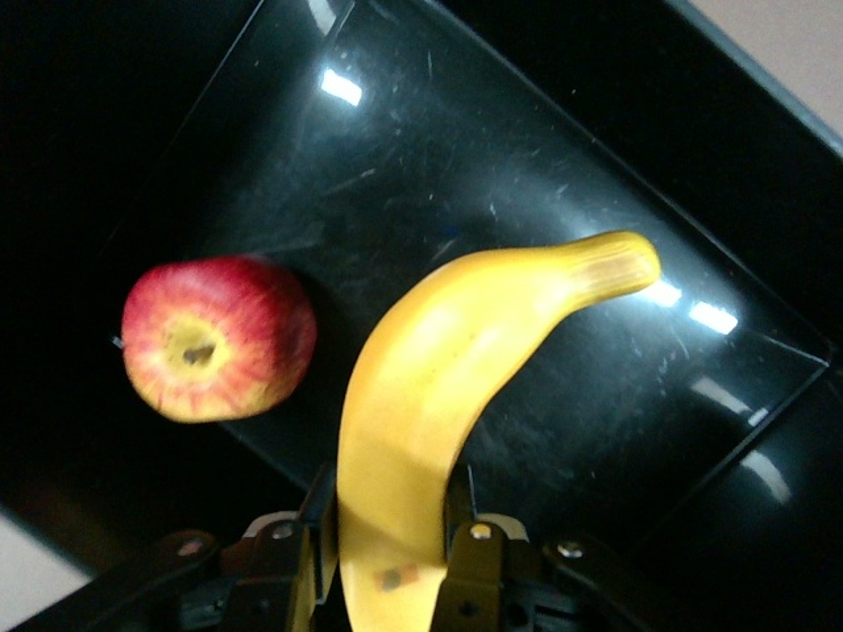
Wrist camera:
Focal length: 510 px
The apple located at <217, 335> less wide than 0.05 m?
1) Yes
2) No
2

What depth would a depth sensor at the camera report for the banana located at <464, 329>?
1) 0.13 m
2) 0.06 m
3) 0.09 m
1

